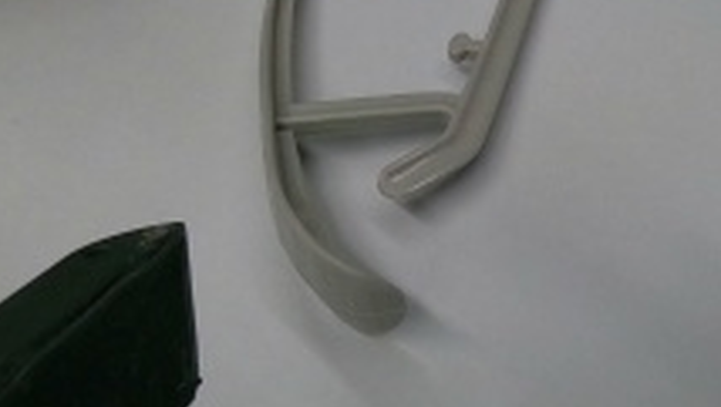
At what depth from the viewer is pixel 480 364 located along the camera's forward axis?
16.3 centimetres

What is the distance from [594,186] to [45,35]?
20.5 cm

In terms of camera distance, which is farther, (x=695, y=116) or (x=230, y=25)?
(x=230, y=25)

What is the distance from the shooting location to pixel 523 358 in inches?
6.35

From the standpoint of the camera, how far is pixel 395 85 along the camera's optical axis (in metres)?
0.23

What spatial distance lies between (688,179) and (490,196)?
2.06 inches

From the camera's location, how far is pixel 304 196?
0.20 meters

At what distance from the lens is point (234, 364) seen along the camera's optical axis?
17.8 centimetres

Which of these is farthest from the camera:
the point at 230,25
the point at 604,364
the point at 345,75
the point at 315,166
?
the point at 230,25

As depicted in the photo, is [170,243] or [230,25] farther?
[230,25]

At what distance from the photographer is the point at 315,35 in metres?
0.25

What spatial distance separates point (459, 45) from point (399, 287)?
8.3cm

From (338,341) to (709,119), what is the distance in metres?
0.12

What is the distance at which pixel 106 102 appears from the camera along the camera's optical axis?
0.25m

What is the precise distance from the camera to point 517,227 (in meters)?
0.18

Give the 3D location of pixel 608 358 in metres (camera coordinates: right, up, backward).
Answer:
(0.055, -0.034, -0.156)

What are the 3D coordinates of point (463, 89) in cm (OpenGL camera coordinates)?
(3.0, 3.3, -20.6)
